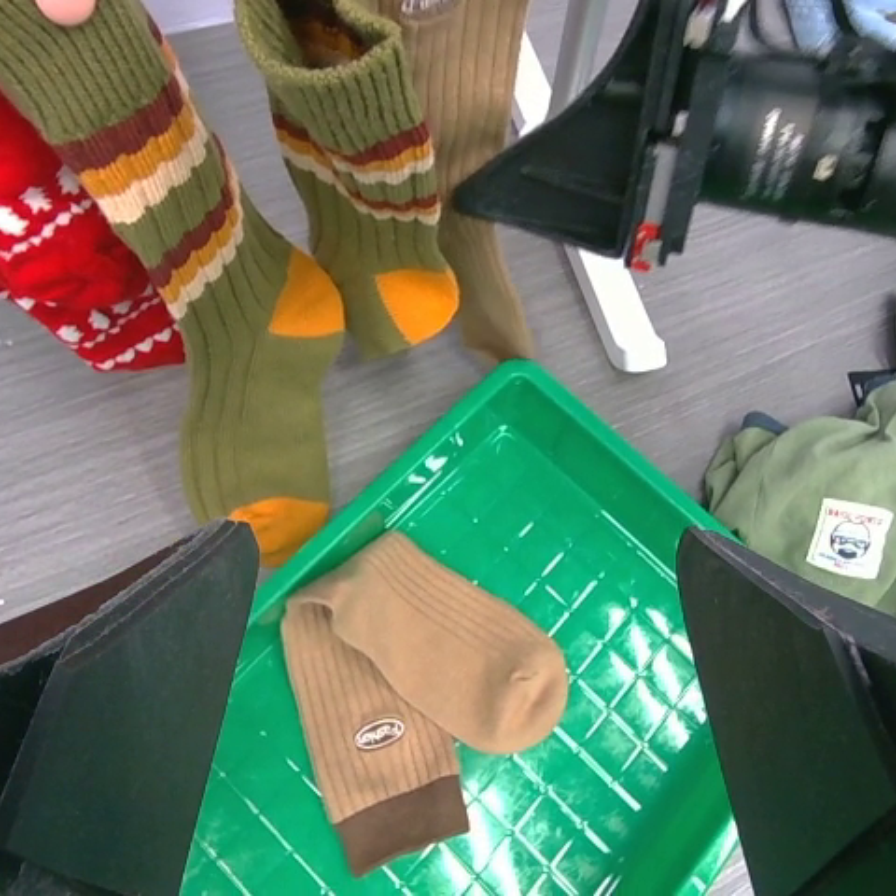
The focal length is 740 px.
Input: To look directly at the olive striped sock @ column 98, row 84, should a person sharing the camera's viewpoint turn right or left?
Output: left
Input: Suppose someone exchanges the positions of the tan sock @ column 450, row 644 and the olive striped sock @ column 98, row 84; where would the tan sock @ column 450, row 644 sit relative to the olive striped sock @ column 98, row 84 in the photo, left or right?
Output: left
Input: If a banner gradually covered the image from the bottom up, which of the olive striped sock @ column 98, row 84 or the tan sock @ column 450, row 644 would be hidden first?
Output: the tan sock
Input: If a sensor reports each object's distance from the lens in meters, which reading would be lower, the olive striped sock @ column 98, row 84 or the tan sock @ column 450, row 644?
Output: the olive striped sock
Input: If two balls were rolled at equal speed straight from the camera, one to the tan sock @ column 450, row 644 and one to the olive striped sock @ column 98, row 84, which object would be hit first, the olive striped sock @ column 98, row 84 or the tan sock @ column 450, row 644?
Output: the olive striped sock
